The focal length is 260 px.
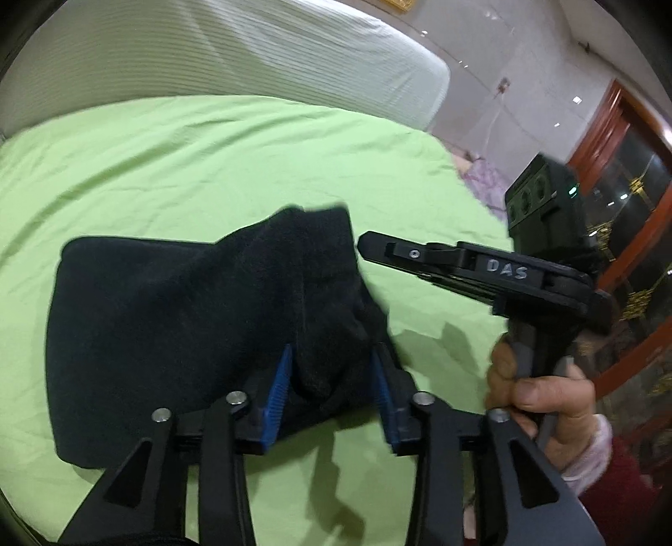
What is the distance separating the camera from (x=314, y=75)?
48.5 centimetres

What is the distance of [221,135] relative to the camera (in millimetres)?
376

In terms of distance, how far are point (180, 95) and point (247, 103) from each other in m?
0.148

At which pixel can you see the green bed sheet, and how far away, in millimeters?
[219,160], 349 millimeters

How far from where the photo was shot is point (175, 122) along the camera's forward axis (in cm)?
33.3

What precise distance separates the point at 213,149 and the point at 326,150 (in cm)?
19.3

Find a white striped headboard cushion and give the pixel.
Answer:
(235,46)

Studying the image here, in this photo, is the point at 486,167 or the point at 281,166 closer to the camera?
the point at 281,166

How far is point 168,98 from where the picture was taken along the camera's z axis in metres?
0.347

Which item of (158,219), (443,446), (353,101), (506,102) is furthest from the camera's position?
(506,102)

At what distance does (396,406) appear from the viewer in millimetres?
74

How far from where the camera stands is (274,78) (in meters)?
0.443

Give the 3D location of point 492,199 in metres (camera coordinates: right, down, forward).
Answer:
(0.878, -0.450, 1.175)

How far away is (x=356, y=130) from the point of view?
1.725 ft

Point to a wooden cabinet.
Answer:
[630, 198]

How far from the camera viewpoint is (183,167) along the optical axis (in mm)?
317

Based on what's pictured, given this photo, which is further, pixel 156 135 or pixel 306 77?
pixel 306 77

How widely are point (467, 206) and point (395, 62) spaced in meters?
0.478

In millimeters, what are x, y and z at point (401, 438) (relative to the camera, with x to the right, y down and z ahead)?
(20, 44, 64)

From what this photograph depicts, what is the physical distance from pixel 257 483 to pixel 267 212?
0.283m
